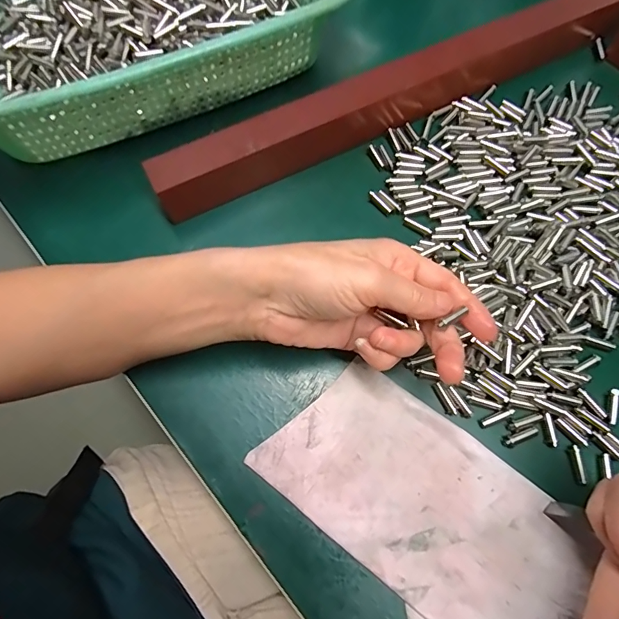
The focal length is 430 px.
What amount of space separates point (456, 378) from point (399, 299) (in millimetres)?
47

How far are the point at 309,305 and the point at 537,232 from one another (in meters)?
0.180

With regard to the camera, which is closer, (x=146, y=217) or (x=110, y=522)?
(x=146, y=217)

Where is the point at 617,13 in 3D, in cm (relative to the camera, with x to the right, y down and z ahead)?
(24.1, -23.1, 33.0)

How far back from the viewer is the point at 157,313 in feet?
0.744

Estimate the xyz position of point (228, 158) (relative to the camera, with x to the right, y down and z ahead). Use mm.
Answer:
(-51, -95, 273)

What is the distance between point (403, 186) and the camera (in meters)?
0.305

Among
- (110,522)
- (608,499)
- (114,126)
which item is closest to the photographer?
(608,499)

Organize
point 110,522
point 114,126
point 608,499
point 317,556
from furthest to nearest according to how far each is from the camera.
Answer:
point 110,522, point 114,126, point 317,556, point 608,499

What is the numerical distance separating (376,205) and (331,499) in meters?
0.195

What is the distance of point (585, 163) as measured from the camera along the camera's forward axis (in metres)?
0.307

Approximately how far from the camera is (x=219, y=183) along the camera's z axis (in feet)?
0.934

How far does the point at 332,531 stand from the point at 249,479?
5.4 centimetres

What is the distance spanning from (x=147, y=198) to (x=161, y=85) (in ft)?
0.239

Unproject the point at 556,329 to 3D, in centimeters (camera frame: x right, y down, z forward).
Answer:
(15.4, 1.3, 26.2)

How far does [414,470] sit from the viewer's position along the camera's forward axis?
0.241 metres

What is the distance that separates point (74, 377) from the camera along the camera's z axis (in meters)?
0.251

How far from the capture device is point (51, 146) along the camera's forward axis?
29.1cm

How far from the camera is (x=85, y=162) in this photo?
31.6 centimetres

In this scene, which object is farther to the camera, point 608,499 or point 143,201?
point 143,201

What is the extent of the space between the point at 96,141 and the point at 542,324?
0.325m

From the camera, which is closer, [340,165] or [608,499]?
[608,499]

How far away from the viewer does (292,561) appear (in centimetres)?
22.6
